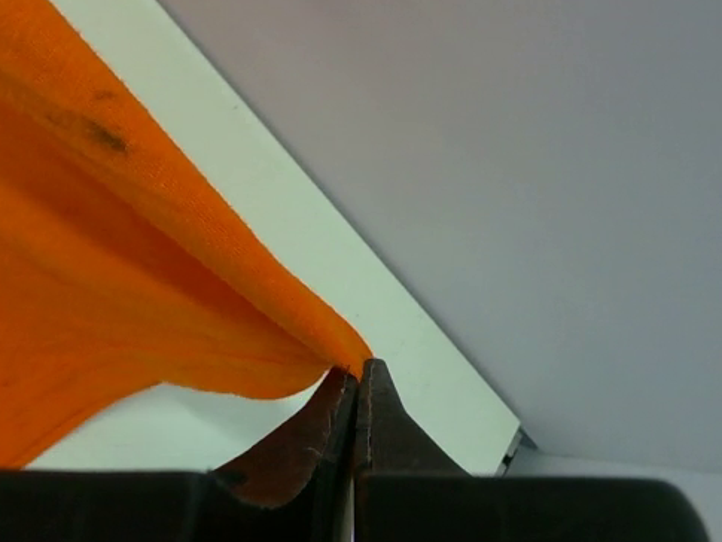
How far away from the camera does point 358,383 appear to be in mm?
122

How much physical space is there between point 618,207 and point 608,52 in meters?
0.07

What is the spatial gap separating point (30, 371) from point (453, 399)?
10.15 inches

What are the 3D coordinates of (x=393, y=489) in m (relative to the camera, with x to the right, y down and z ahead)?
(0.002, 0.012, 0.033)

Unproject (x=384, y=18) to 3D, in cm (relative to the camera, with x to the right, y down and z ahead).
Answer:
(1.0, -10.7, 25.2)

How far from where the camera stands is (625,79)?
0.21m

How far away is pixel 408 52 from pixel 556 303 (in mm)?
156

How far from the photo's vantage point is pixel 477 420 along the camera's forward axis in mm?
409

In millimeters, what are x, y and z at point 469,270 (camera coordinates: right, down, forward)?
(64, 0, 344)

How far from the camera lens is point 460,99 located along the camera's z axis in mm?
259

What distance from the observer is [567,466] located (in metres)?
0.43

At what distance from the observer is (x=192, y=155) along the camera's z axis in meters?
0.32

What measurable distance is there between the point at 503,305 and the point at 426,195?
86mm

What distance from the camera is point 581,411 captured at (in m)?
0.39

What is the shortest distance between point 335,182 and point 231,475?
0.29 m

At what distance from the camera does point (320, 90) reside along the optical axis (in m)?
0.31

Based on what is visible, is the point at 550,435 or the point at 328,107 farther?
the point at 550,435

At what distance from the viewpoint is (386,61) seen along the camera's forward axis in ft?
0.88

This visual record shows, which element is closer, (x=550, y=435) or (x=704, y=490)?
(x=704, y=490)

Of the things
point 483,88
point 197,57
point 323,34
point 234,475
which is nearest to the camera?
point 234,475

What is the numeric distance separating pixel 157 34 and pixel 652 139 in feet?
0.83

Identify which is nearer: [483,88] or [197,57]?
[483,88]

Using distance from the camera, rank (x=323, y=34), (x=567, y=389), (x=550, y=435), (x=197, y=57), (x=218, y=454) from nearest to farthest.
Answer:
(x=323, y=34), (x=218, y=454), (x=197, y=57), (x=567, y=389), (x=550, y=435)
